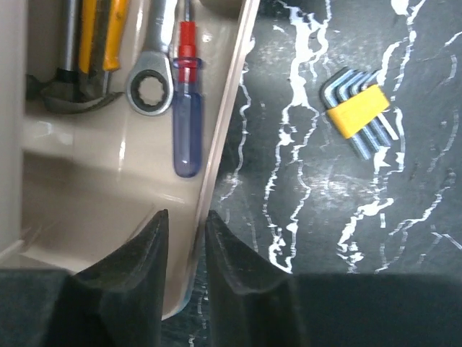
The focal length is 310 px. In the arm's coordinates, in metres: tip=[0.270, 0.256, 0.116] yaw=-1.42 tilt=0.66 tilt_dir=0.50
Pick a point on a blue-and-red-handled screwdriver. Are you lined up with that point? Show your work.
Blue-and-red-handled screwdriver: pixel (186, 137)
Spot straight below the gripper: (208, 170)
Error right in the picture ≈ -0.013 m
Error up in the picture ≈ 0.025 m
Picture right, in the arm's axes = (cos(yaw), sin(yaw)) = (cos(-1.42), sin(-1.42)) = (0.150, -0.989)
Picture up, in the arm's axes = (-sin(yaw), cos(yaw)) = (0.989, 0.150)
Move = error right × picture right + error up × picture up = -0.013 × (0.150, -0.989) + 0.025 × (0.989, 0.150) = (0.023, 0.017) m
Goal = tip + move = (0.270, 0.256) + (0.023, 0.017) = (0.293, 0.273) m
Distance to move = √(0.023² + 0.017²) = 0.029 m
Lined up (within 0.02 m)? 0.029 ≥ 0.02, so no
